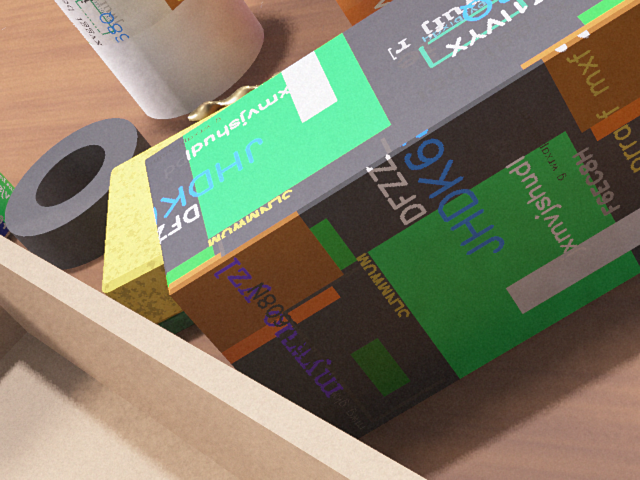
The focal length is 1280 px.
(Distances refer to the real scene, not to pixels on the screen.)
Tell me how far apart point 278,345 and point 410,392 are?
0.131 feet

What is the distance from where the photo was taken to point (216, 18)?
492 millimetres

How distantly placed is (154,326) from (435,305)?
0.238 ft

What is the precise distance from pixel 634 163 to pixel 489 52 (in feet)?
0.14

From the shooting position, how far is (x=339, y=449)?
22.4 cm

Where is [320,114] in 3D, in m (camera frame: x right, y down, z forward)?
(0.000, -0.031, 0.313)

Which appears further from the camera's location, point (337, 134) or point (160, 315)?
point (160, 315)

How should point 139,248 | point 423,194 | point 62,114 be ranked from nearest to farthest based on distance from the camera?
point 423,194, point 139,248, point 62,114

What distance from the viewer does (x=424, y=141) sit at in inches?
11.25

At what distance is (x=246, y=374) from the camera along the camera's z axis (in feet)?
1.02

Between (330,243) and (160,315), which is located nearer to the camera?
(330,243)

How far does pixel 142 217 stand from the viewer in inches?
16.13

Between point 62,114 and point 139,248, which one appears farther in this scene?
point 62,114

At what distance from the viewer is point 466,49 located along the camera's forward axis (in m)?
0.30

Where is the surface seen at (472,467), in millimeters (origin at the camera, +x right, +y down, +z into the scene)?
(37, 55, 307)

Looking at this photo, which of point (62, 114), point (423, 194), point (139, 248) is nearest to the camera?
point (423, 194)

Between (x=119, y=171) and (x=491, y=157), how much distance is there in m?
0.18

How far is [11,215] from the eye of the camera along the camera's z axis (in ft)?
1.58

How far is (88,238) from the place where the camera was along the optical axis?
0.46m

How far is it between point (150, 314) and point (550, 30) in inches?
6.69

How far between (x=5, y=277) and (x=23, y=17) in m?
0.35

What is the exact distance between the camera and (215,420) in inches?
11.06

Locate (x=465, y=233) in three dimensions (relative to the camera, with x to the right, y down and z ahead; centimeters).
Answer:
(3.4, -0.2, 30.2)
